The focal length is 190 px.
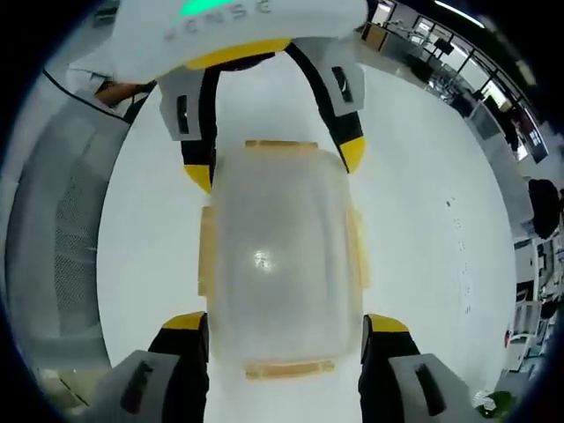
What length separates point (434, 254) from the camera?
210mm

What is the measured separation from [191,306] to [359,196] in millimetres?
238

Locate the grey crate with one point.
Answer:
(53,229)

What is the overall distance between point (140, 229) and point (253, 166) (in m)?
0.166

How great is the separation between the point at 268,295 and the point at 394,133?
1.145 feet

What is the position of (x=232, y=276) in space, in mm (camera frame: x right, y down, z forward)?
(-39, 39, 137)

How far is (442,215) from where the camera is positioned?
0.233 metres

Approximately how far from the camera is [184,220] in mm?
193

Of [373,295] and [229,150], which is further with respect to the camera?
[229,150]

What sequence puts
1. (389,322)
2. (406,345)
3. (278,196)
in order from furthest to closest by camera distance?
(278,196) > (389,322) > (406,345)

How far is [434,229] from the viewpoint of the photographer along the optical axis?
222mm

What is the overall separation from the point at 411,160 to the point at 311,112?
0.194 m

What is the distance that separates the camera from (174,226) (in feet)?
0.623

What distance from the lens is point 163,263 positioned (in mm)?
176

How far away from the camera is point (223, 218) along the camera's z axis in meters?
0.144

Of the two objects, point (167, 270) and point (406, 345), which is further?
point (167, 270)

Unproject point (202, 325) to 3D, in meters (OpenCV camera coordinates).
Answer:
(-0.044, 0.054, 0.084)

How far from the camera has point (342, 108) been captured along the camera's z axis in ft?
0.298
